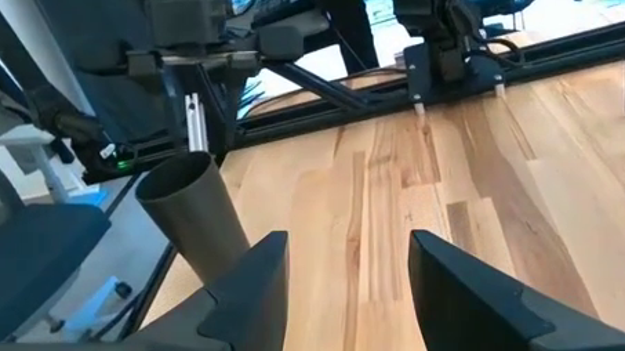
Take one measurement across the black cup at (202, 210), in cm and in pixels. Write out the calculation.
Real size ≈ 6.7 cm
Edge pixels: (166, 235), (228, 194)
Apparent size = √((228 - 166)² + (235 - 194)²) = 74 px
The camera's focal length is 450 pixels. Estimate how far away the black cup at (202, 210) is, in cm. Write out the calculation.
Distance = focal length × real size / apparent size = 450 × 6.7 / 74 = 40.7 cm
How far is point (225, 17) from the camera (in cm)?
35.5
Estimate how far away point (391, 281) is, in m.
0.398
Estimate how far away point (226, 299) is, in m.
0.071
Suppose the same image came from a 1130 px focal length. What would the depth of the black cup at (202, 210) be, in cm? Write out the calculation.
Distance = focal length × real size / apparent size = 1130 × 6.7 / 74 = 102.3 cm
